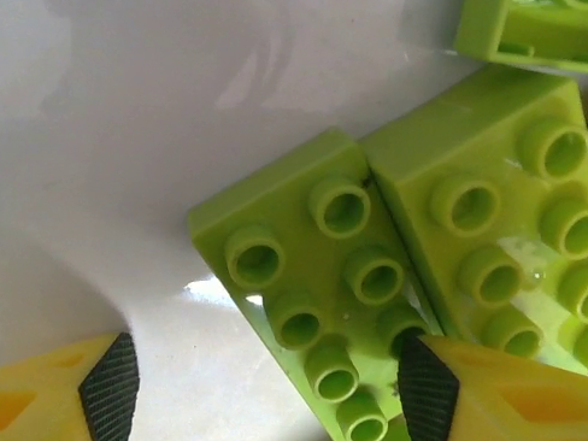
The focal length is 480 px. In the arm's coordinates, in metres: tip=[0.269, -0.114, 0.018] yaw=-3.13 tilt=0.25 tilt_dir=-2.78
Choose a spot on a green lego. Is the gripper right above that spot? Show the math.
Green lego: at (325, 303)
Going straight down, the gripper lands at: (267, 357)
Error right in the image: about 0.009 m
Error up in the image: about 0.016 m
Image right, in the arm's axes = (cos(yaw), sin(yaw)) = (cos(-3.13), sin(-3.13)) = (-1.000, -0.012)
Image up, in the arm's axes = (-sin(yaw), cos(yaw)) = (0.012, -1.000)
Move = error right * image right + error up * image up = 0.009 * (-1.000, -0.012) + 0.016 * (0.012, -1.000) = (-0.009, -0.016) m
New position = tip + move = (0.269, -0.114) + (-0.009, -0.016) = (0.260, -0.130) m
Distance to move = sqrt((-0.009)^2 + (-0.016)^2) = 0.018 m
Lined up (within 0.02 m)? 0.018 < 0.02, so yes
